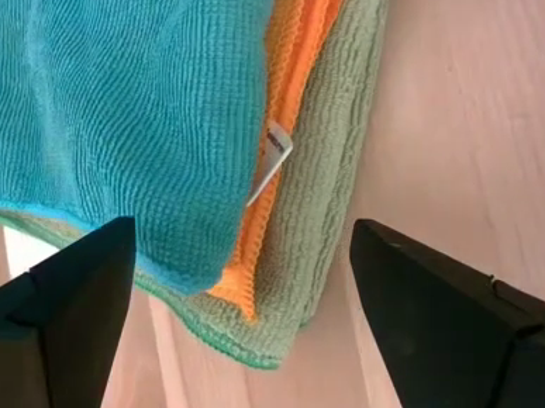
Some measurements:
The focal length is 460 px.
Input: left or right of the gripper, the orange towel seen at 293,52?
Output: right
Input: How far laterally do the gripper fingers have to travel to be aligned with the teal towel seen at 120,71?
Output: left: 3.8 cm
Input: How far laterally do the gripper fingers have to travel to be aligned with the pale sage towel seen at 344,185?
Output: right: 3.4 cm
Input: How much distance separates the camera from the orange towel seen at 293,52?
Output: roughly 13.1 cm
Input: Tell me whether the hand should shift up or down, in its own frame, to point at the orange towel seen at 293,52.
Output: up
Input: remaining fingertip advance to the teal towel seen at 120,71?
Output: roughly 5.0 cm
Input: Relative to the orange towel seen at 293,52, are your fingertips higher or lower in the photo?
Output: lower
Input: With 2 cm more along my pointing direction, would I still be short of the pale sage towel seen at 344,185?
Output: yes
